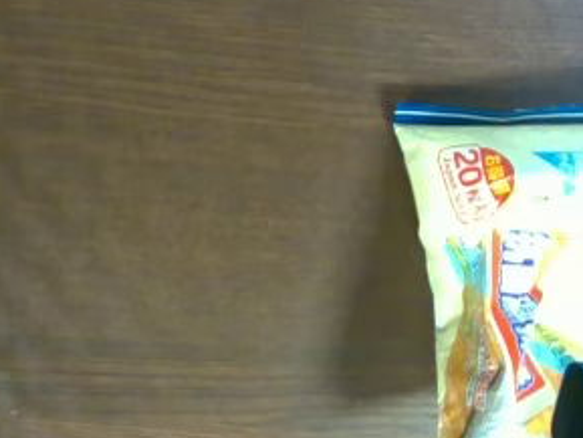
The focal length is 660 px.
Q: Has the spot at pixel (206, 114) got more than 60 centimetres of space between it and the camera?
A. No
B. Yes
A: A
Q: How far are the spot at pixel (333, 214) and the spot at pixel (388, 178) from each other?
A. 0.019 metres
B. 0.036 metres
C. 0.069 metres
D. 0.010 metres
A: B
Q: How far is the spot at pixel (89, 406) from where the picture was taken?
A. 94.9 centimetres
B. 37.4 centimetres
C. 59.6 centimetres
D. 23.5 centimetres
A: B
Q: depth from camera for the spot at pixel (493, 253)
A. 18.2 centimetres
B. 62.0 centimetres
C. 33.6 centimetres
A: C
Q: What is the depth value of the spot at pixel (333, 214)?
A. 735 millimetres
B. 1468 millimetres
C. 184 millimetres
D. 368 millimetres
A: D
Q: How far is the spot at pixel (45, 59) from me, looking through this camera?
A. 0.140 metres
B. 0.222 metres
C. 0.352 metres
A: C
